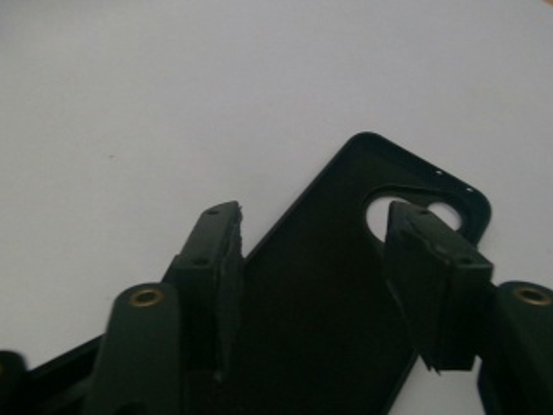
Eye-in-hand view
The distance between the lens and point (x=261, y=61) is 23.8 centimetres.
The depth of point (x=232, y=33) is 25.0 centimetres.
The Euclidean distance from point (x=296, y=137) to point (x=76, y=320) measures 13.7 centimetres.
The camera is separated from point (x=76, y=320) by 15.2 centimetres.
